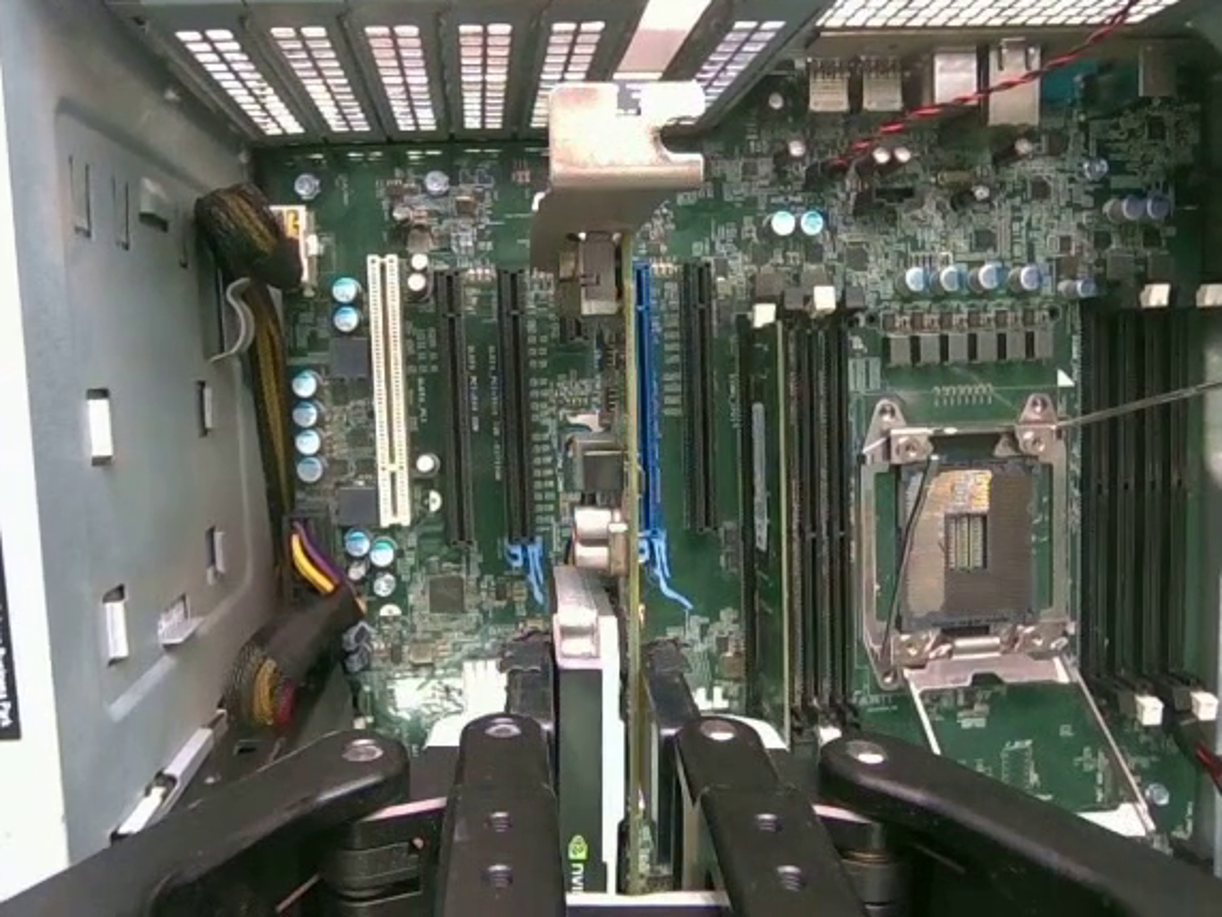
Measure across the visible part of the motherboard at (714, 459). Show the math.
Actual span ~ 31.5 cm
Edges: (293, 459), (1188, 459)
Span in pixels = 1188 - 293 = 895 px
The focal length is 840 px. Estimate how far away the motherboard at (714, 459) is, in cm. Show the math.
Depth = focal length * actual span / span in pixels = 840 * 31.5 / 895 = 29.6 cm
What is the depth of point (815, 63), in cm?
26.6
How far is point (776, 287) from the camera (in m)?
0.280
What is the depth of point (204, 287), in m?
0.221
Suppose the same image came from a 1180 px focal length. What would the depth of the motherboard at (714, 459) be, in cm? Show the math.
Depth = focal length * actual span / span in pixels = 1180 * 31.5 / 895 = 41.5 cm
